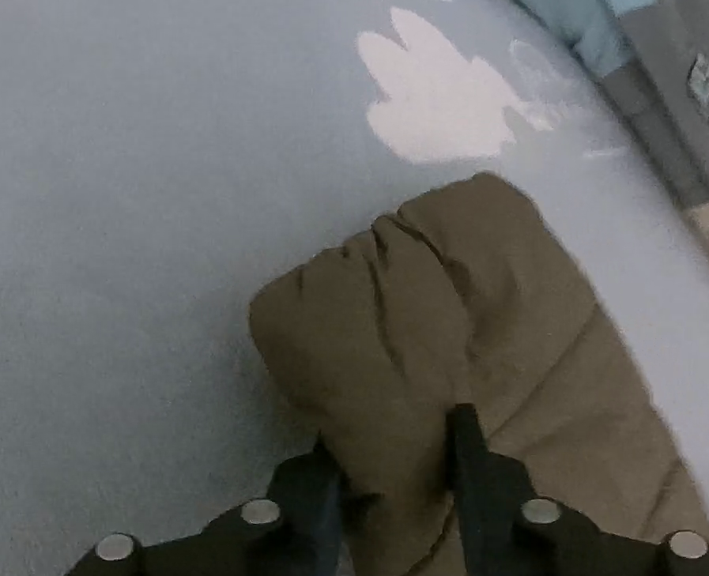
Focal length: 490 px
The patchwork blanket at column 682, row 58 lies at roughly 0.283 metres from the camera.
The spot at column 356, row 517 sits 0.102 metres from the camera.
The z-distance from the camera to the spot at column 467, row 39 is 0.273 metres.
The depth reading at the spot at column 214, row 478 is 0.106 metres.
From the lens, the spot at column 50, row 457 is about 0.090 metres away.
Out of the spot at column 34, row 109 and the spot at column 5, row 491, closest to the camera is the spot at column 5, row 491.
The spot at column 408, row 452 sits 0.103 metres from the camera.
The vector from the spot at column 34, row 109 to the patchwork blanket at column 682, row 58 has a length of 0.406 metres.
